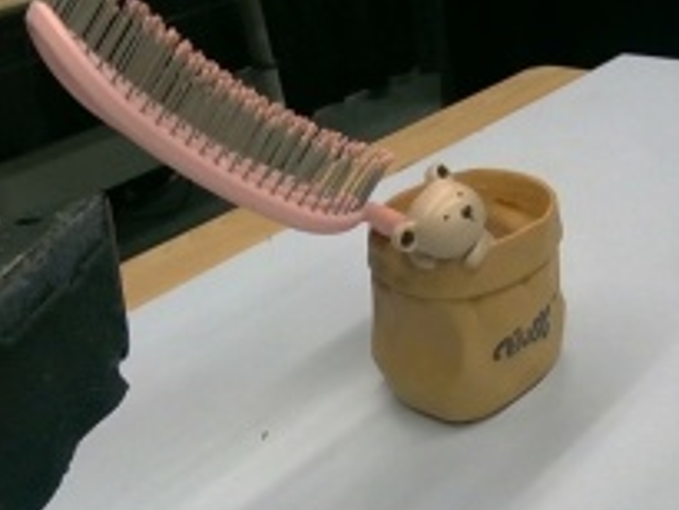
Distance (the pouch @ (468, 299), pixel (283, 206)):
84 millimetres
true distance pixel (637, 402) to pixel (286, 319):
180 millimetres
depth at the pouch @ (468, 299):
261 millimetres
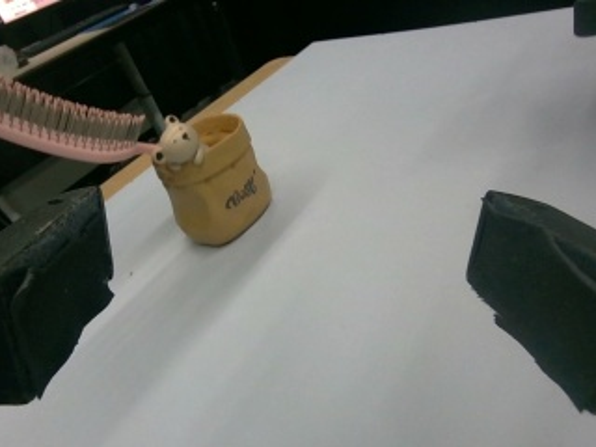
Distance (the tan pot @ (216, 192), the pink hairbrush @ (25, 116)):
130 millimetres
true distance pixel (336, 231) to pixel (254, 170):
82 millimetres
depth at the tan pot @ (216, 192):
297 millimetres
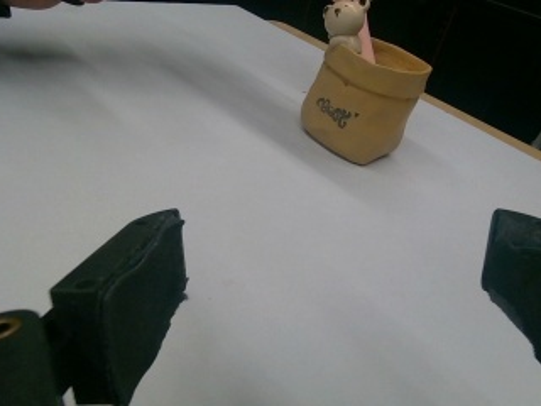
Distance (the cup @ (364, 102), pixel (273, 378)):
189 millimetres
true distance pixel (26, 98) to pixel (247, 291):
219 millimetres
depth at pixel (78, 261):
173 millimetres
